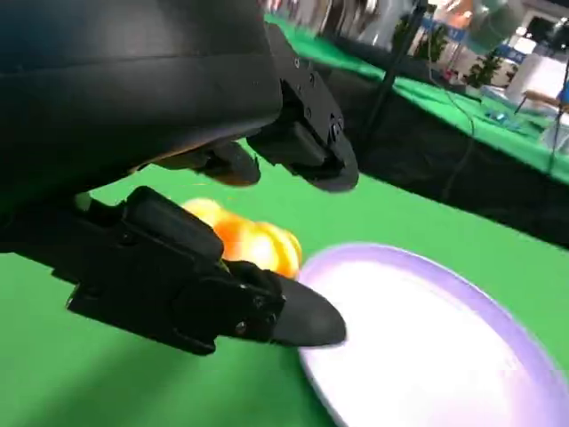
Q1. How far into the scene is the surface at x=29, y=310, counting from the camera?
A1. Estimated at 19.6 centimetres.

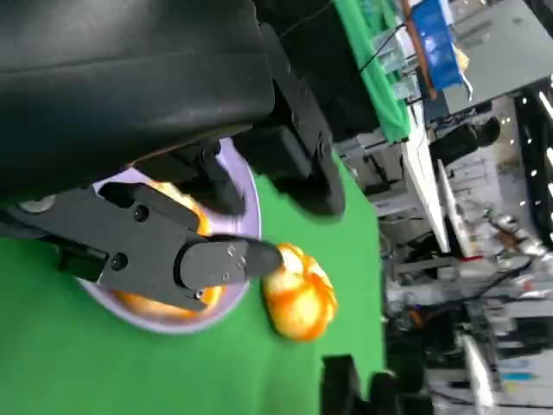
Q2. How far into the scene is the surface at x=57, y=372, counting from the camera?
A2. Estimated at 18.2 centimetres.

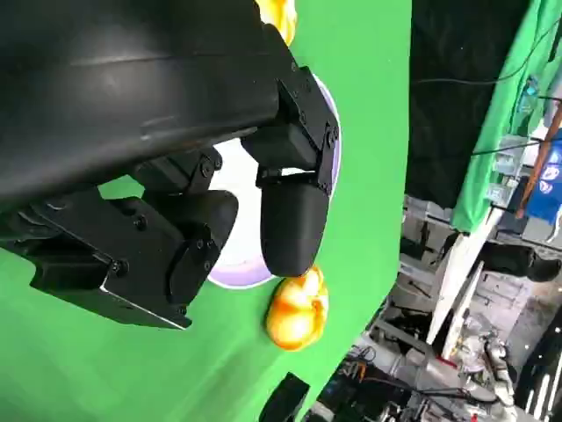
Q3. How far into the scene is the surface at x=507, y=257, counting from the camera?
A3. Estimated at 270.6 centimetres.

